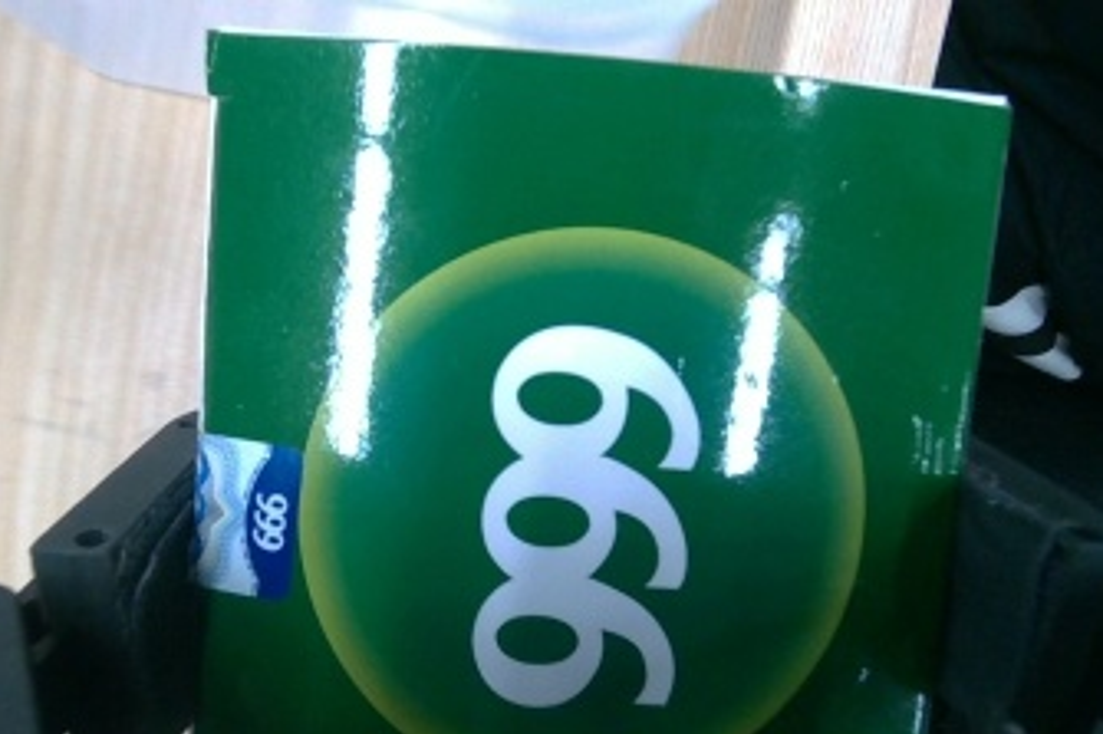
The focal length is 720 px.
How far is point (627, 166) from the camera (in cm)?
6.9
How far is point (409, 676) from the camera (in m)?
0.074
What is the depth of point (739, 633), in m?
0.072
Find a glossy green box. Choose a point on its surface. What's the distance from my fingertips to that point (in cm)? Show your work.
Where the fingertips would meet: pixel (532, 442), depth ≈ 11.4 cm
Glossy green box: pixel (600, 278), depth ≈ 7.0 cm
Ahead = object depth − fingertip depth = 7.0 − 11.4 = -4.4 cm
Right of the fingertips ≈ 0.3 cm
Down from the fingertips ≈ -1.9 cm
Total distance = √(ahead² + right² + down²) = √((-4.4)² + 0.3² + (-1.9)²) = 4.8 cm
